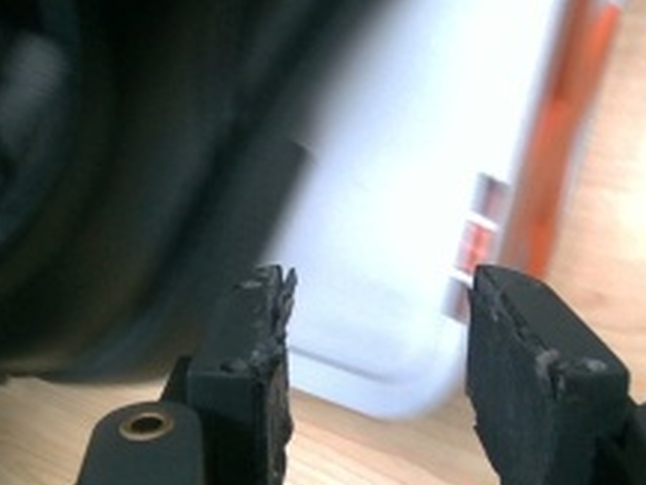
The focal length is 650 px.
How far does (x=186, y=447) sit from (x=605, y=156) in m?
0.294

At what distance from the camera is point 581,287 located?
1.021 ft

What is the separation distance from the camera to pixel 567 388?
0.072 m

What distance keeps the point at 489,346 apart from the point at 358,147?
25.9 cm

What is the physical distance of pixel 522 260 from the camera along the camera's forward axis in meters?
0.299

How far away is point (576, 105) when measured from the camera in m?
0.312

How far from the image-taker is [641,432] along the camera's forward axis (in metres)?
0.068

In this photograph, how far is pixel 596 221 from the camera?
31.1 cm

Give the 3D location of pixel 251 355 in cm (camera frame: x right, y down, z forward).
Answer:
(-0.9, 1.4, 7.7)

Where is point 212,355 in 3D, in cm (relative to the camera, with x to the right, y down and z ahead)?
(-1.3, 1.4, 7.8)

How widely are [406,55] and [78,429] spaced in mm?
326

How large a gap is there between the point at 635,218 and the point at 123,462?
0.294 meters

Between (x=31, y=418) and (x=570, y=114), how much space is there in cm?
40.7

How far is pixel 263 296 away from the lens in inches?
3.75

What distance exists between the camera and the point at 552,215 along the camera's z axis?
1.034 ft

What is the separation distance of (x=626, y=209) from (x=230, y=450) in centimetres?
28.0

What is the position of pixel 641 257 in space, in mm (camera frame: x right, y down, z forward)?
(149, 7, 301)

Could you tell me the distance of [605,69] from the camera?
1.031 ft
